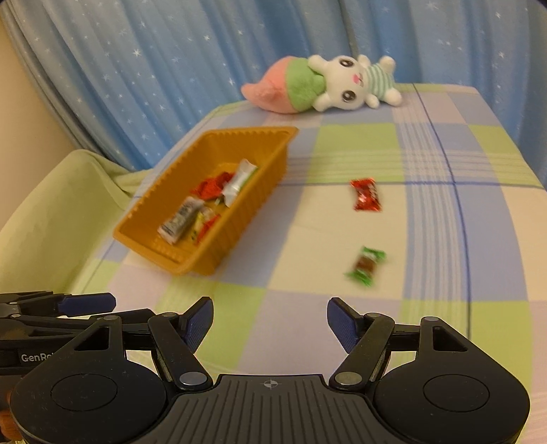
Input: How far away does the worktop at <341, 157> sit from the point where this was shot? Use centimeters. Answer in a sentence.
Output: Along the camera's viewing axis, the worktop at <341, 157> is 40.8 centimeters out.
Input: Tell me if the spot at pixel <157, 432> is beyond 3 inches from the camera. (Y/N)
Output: N
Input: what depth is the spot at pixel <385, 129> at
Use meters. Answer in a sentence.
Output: In camera coordinates, the spot at pixel <385, 129> has a depth of 0.429 meters.
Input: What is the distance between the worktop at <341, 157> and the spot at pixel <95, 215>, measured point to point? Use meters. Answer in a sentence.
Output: The worktop at <341, 157> and the spot at pixel <95, 215> sit about 1.285 meters from each other.
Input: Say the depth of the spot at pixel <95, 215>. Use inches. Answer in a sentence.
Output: In this image, the depth of the spot at pixel <95, 215> is roughly 45.7 inches.
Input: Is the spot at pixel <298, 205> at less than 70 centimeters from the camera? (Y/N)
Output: Y
